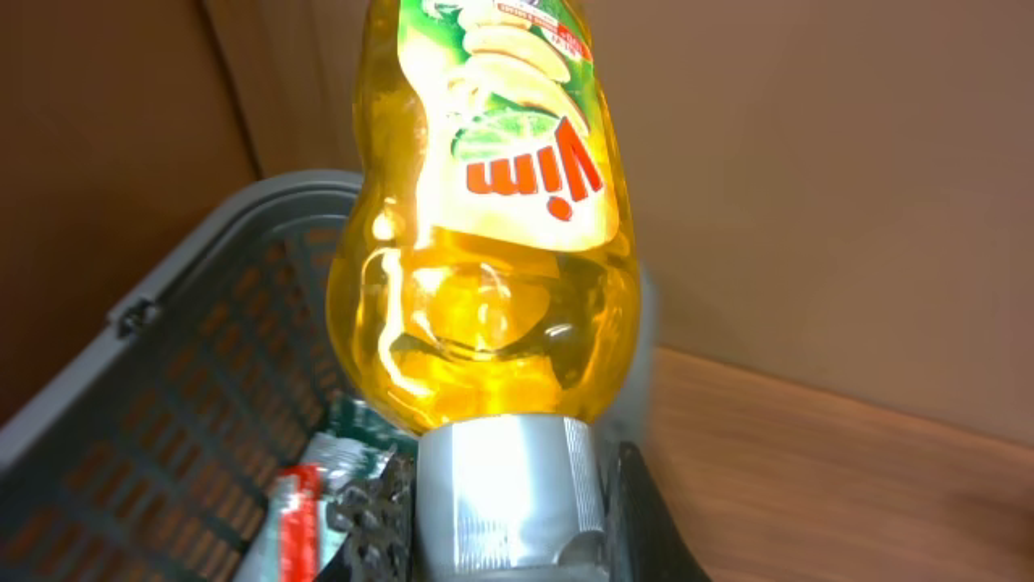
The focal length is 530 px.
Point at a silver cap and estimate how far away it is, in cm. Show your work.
Location: (472, 516)
Opposite edges: (417, 498), (601, 496)
Span in the image = sqrt((601 - 417)^2 + (498 - 496)^2) = 184 px
Physical span: about 2.7 cm
Distance from the camera = focal length * physical span / span in the image = 530 * 2.7 / 184 = 7.8 cm
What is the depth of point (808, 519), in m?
0.52
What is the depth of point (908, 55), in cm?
36.9
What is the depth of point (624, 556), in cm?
6.1
